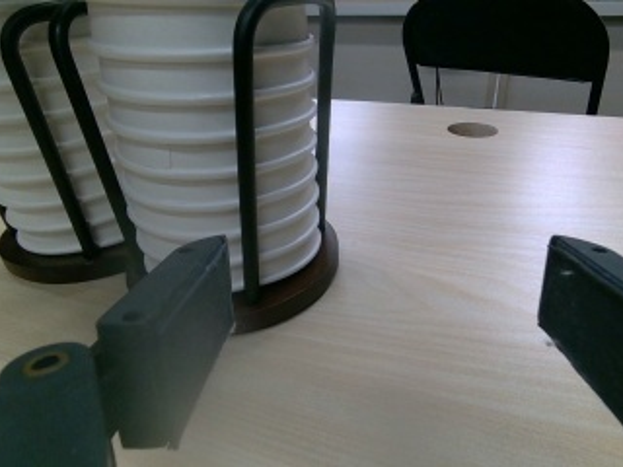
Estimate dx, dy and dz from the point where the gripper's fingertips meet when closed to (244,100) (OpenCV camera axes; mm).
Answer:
(-41, -51, 33)

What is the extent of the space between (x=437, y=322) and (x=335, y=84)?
5.155 feet

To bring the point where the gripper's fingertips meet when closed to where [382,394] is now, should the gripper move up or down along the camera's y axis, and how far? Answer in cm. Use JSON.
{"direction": "down", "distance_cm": 5.4}

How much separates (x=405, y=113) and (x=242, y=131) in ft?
1.19

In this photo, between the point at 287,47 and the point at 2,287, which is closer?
the point at 287,47

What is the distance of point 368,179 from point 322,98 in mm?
130

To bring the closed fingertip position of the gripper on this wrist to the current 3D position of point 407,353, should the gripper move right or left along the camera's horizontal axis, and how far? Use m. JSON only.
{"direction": "right", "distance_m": 0.021}

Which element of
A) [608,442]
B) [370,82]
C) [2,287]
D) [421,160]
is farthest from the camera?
[370,82]

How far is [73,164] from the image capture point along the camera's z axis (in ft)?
0.70

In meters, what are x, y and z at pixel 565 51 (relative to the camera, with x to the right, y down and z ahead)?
(0.500, -0.359, 0.785)

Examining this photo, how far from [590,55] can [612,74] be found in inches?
26.24

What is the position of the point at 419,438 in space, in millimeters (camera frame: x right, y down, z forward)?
(37, 70, 140)

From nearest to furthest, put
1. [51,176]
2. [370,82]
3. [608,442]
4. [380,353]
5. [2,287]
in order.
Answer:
[608,442]
[380,353]
[51,176]
[2,287]
[370,82]

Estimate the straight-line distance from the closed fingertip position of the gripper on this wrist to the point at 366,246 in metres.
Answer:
0.13

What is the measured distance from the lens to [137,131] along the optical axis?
160mm

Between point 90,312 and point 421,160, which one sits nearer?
point 90,312

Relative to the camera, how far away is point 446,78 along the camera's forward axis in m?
1.46

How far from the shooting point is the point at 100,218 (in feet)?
0.76

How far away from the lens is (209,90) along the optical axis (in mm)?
147

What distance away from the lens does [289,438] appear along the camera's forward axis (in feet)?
0.48

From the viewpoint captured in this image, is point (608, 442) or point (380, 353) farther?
point (380, 353)

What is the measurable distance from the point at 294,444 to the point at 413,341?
6.5cm

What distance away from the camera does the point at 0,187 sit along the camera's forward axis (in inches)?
8.82

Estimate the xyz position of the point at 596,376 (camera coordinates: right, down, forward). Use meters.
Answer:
(0.056, 0.028, 0.079)

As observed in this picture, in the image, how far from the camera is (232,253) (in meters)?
0.18

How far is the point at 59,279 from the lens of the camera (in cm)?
23.4

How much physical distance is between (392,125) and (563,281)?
0.37 metres
